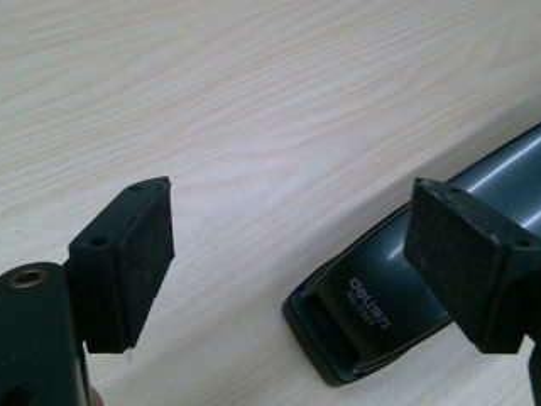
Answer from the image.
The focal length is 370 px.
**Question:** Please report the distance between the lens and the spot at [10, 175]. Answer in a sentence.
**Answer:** The photo places the spot at [10, 175] at a depth of 19.9 centimeters.

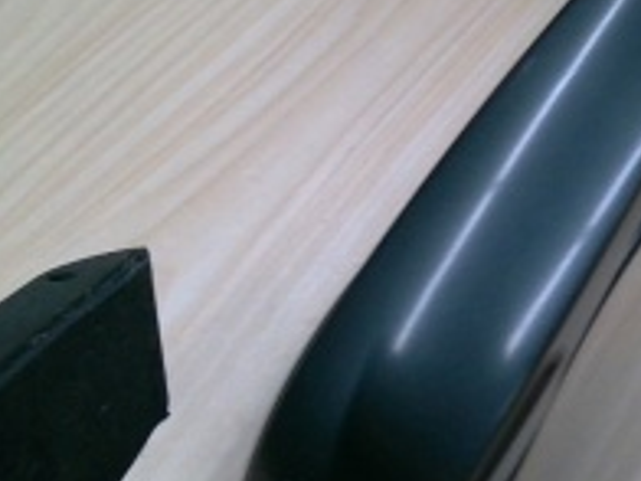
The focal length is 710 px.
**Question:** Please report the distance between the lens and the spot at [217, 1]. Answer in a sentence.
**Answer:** The photo places the spot at [217, 1] at a depth of 28.0 centimeters.

